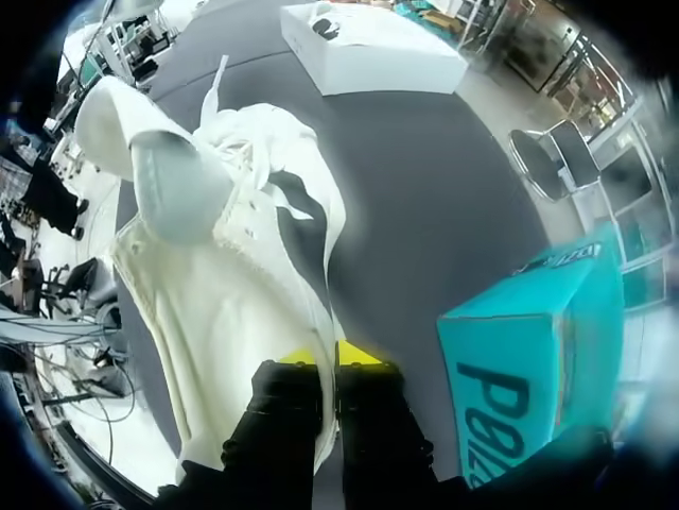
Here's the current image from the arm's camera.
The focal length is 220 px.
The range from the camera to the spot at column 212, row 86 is 0.306 m.
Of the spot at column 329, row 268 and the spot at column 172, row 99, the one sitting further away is the spot at column 172, row 99.
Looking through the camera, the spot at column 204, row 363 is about 0.179 m away.
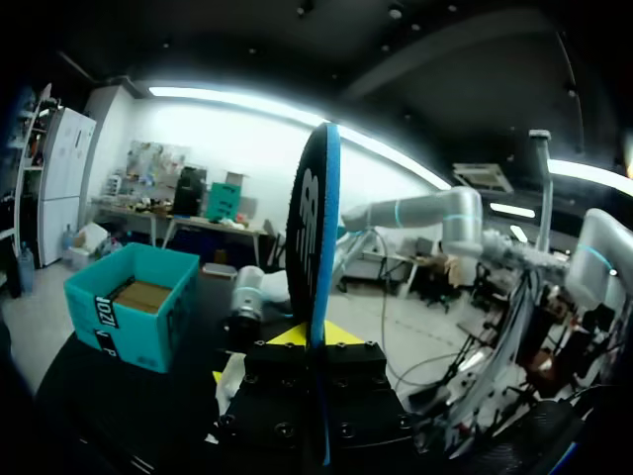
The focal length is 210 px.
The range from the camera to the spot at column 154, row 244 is 2.067 m.
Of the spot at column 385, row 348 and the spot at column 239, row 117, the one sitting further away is the spot at column 239, row 117.
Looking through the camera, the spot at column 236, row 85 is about 2.257 m away.
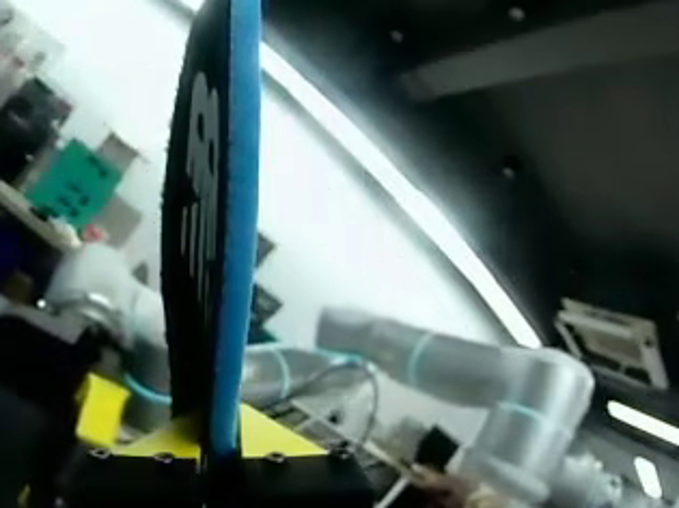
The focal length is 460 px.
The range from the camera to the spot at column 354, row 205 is 3.674 m.
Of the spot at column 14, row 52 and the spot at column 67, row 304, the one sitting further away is the spot at column 14, row 52.
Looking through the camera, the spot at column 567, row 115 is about 2.766 m away.
